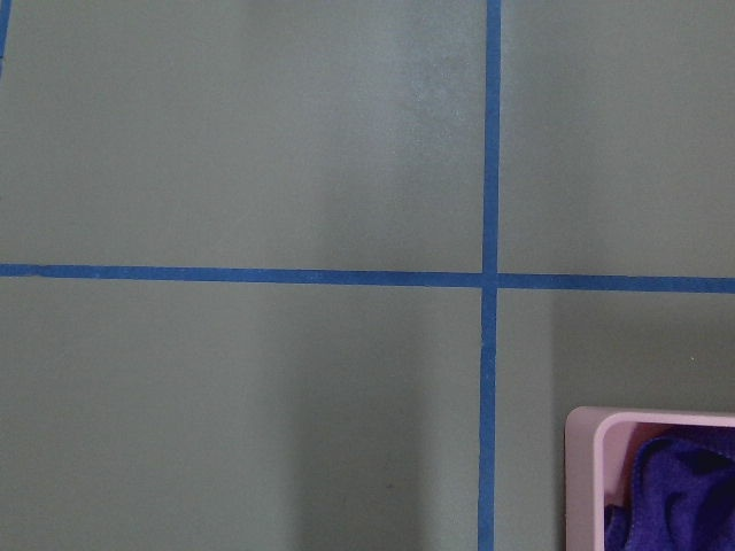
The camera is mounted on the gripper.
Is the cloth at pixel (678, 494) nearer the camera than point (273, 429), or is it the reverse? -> The cloth at pixel (678, 494).
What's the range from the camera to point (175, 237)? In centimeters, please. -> 39.5 cm.
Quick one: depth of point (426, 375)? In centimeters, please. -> 35.7 cm.
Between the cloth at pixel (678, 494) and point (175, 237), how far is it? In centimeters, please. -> 36.8 cm.
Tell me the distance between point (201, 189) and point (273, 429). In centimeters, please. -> 18.3 cm.
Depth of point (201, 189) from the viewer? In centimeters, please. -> 39.6 cm.
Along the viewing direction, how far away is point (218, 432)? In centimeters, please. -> 37.2 cm.
